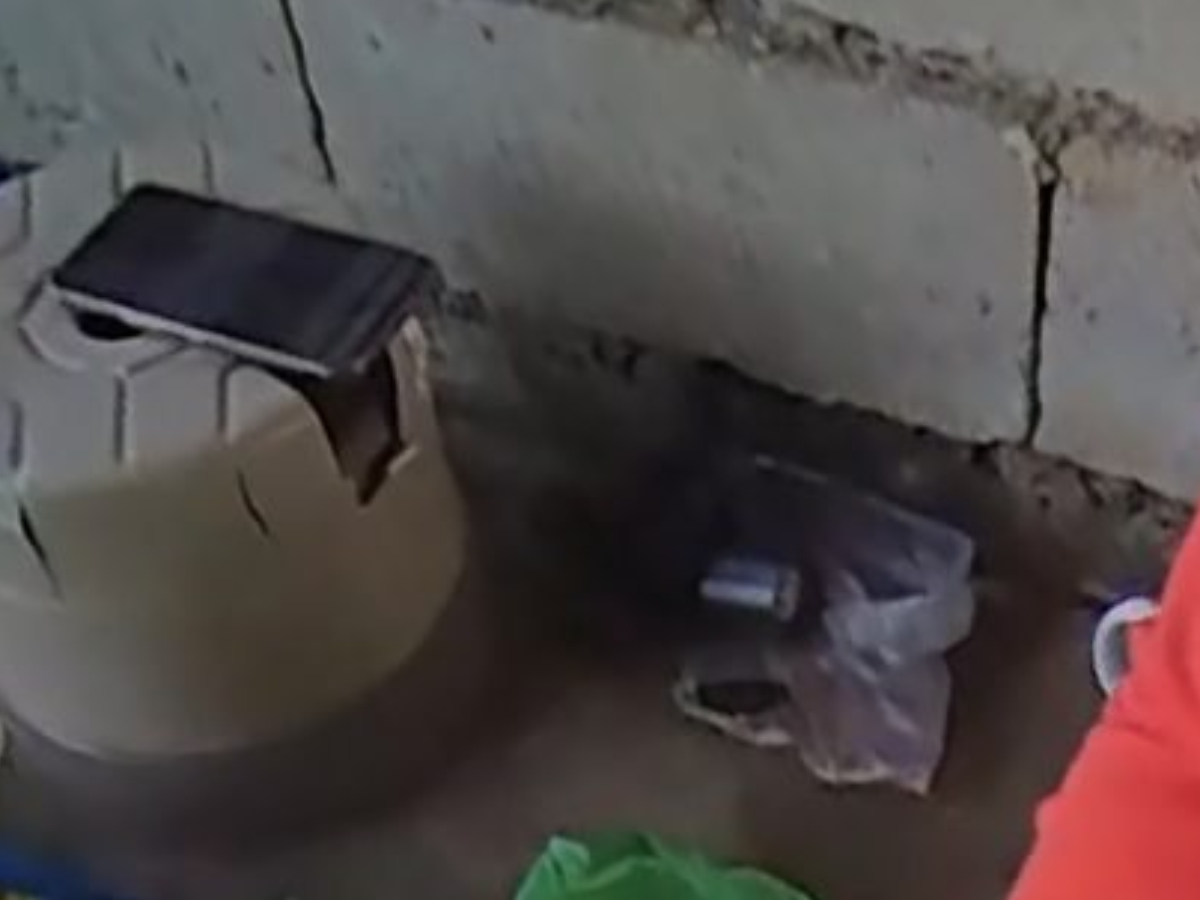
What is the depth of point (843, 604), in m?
1.001
